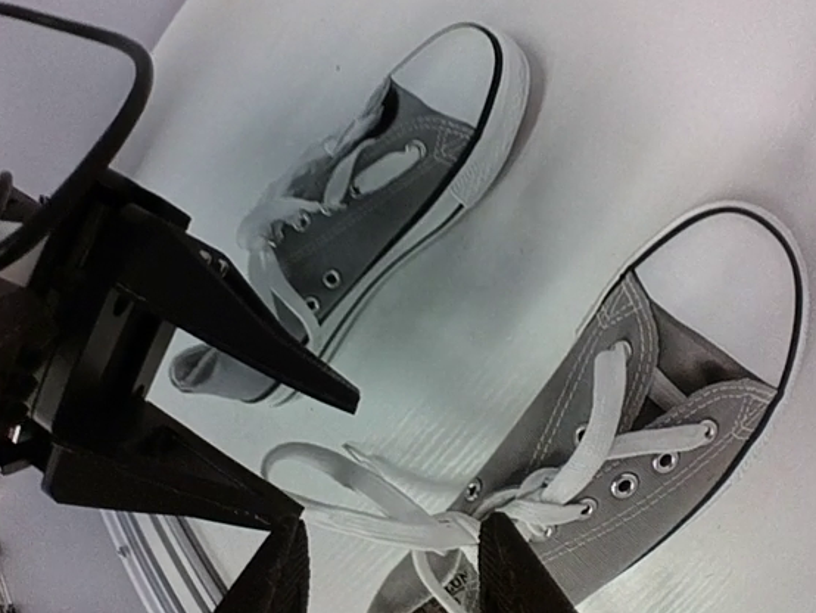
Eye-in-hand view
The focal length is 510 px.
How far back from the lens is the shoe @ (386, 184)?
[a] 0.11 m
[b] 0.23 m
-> b
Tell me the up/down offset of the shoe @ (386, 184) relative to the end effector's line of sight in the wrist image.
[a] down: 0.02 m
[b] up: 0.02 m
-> b
